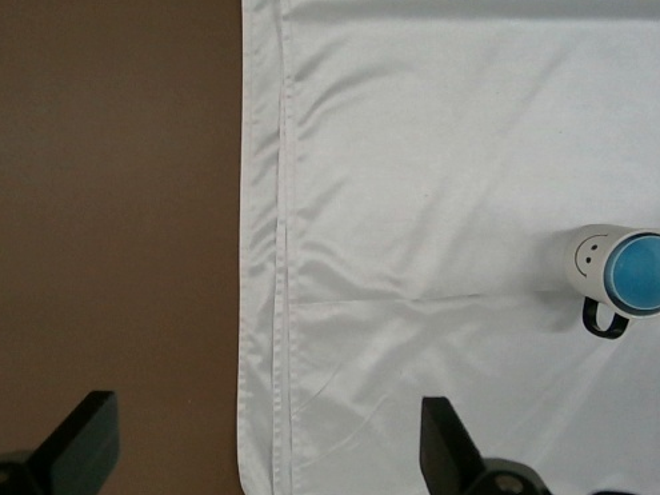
Depth to the blue cup, please. (in centimeters) Return JSON.
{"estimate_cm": 53.9}
What is the distance between the camera and the white mug, in centimeters? Return JSON.
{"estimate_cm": 56.5}
